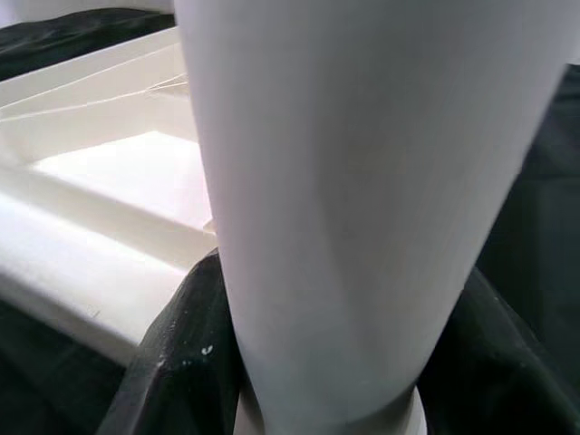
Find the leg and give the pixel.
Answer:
(353,181)

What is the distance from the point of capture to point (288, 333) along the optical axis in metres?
0.05

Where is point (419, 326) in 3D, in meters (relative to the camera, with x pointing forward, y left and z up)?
(0.053, -0.019, -0.017)

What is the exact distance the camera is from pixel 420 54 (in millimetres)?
40

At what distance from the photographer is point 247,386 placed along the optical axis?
6.6 centimetres

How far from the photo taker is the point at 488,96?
0.04 metres

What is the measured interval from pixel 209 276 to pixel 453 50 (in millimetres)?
51

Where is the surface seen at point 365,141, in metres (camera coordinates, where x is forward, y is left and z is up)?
(0.046, -0.009, 0.009)

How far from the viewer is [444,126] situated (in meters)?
0.04

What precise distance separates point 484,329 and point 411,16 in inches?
1.80

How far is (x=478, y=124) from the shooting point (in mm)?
46

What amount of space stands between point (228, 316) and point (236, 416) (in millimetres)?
25

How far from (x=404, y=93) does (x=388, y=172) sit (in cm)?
1.0

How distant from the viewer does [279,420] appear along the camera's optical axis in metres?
0.06

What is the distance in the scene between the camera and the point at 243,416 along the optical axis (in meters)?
0.07
